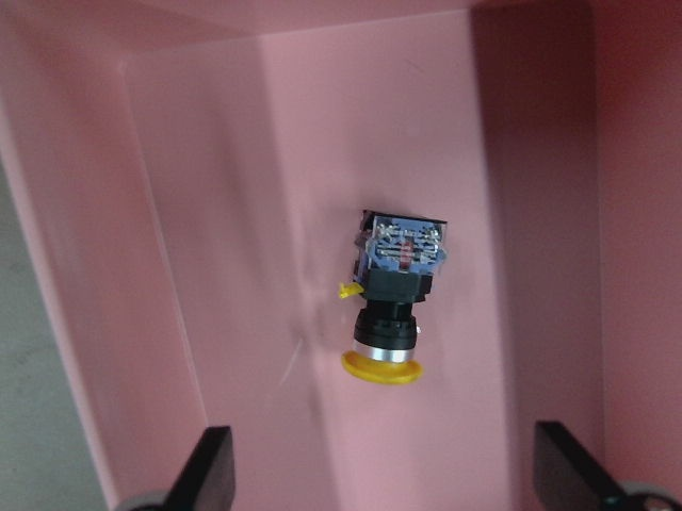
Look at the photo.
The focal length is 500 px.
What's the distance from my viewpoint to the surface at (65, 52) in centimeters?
16.2
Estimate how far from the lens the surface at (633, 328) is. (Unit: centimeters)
24.0
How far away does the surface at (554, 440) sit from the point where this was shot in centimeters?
13.2
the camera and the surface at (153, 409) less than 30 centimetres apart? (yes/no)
yes
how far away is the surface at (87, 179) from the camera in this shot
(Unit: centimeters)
16.5
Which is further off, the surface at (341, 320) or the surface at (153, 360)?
surface at (341, 320)
